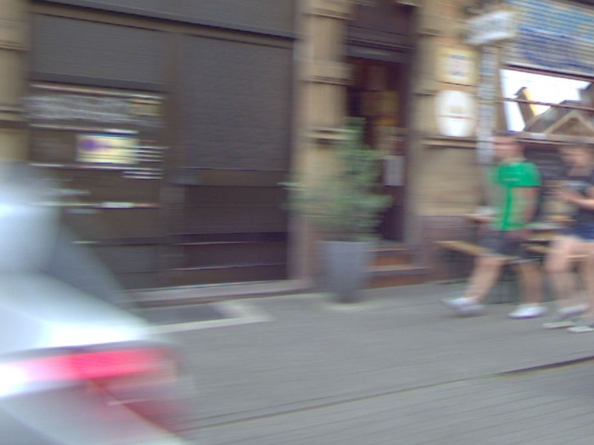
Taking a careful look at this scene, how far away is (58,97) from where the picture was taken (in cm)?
635

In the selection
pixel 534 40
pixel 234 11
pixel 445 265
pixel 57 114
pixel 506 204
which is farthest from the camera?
pixel 534 40

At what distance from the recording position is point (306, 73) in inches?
275

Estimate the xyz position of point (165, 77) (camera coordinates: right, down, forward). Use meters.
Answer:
(-1.22, -1.33, 6.65)

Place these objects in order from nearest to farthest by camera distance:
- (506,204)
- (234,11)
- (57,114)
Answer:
(506,204) < (57,114) < (234,11)

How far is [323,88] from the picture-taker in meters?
7.09

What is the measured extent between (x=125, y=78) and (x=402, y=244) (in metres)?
3.39

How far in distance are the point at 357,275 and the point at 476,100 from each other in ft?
9.05

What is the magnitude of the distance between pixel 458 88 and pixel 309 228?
2.57m

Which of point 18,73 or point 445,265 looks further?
point 445,265

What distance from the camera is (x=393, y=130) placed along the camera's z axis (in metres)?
8.20

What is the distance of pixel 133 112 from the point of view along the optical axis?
6579 millimetres

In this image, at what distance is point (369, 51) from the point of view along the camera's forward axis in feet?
25.2

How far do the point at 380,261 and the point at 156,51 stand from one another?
10.3 feet

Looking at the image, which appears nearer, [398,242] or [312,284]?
[312,284]

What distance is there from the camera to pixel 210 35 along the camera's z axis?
22.3 ft

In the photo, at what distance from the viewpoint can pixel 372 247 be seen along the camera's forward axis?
7.50m

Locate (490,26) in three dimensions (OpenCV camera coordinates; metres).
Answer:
(2.15, -2.11, 7.13)

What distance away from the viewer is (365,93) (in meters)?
8.77

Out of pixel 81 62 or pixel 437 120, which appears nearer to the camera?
pixel 81 62

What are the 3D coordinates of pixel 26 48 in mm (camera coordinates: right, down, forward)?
(-2273, -1446, 6217)

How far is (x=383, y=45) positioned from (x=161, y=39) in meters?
2.52

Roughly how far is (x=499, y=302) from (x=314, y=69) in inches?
118
